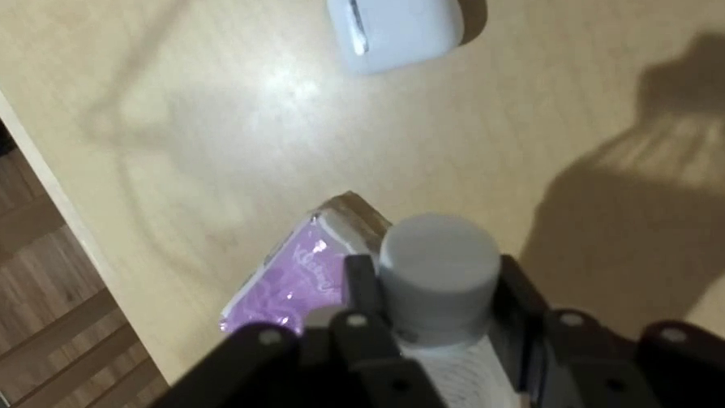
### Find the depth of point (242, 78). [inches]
Around 12 in.

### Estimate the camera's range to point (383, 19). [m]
Around 0.24 m.

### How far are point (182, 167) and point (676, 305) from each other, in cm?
Around 26 cm.

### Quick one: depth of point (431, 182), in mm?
Around 285 mm.

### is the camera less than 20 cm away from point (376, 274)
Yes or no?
Yes.

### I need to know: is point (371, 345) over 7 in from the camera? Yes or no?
No.

